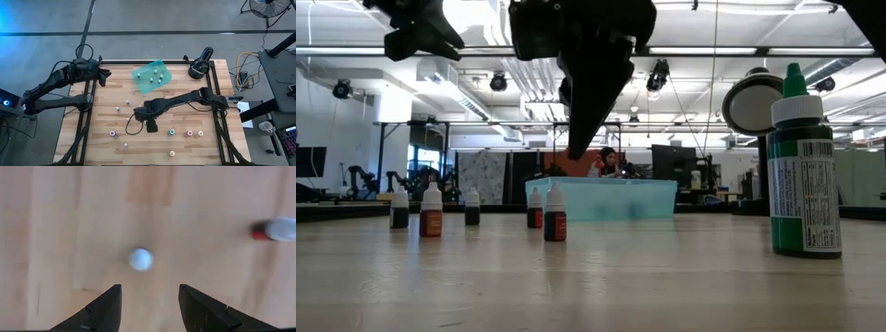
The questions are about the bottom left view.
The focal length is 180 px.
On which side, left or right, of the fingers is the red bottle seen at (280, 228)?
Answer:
I'd say right.
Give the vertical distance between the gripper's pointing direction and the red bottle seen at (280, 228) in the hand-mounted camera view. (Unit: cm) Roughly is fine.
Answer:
Moving 3 centimeters up aligns it.
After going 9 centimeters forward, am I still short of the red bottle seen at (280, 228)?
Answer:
no
